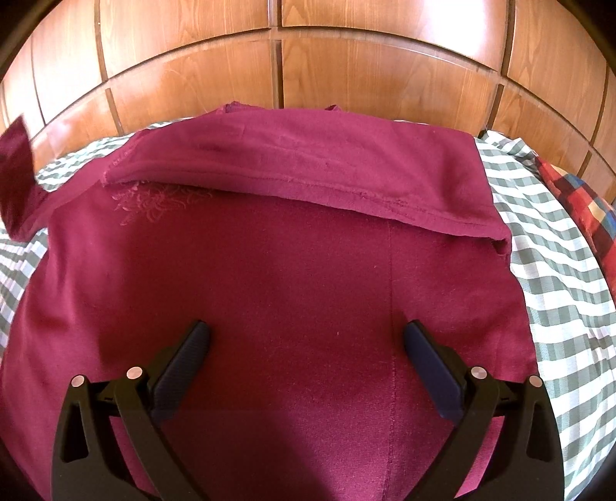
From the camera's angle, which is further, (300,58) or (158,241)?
(300,58)

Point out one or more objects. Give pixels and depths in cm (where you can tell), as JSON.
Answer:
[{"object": "band", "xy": [308, 170]}, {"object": "dark red garment", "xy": [299, 270], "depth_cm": 12.4}, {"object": "green-and-white checked cloth", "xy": [557, 293]}, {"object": "lifted sleeve", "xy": [15, 170]}]

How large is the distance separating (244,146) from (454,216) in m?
0.16

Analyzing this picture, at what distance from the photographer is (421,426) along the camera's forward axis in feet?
0.27

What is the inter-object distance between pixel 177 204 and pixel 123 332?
9.7cm

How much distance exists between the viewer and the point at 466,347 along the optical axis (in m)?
0.10

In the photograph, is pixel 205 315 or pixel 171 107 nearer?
pixel 205 315

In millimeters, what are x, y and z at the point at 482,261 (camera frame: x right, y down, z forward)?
(116, 2, 127)

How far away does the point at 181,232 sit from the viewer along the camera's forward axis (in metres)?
0.14

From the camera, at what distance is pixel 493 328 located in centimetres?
9.9

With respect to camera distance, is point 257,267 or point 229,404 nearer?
point 229,404

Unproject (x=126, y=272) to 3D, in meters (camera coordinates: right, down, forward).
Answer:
(-0.118, 0.009, 0.123)

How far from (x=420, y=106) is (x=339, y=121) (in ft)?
0.85

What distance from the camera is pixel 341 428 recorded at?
8.4cm

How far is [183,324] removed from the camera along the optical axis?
0.354 ft

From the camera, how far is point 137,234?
13.8 centimetres

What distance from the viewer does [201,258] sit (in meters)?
0.13

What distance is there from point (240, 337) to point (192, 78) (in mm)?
447
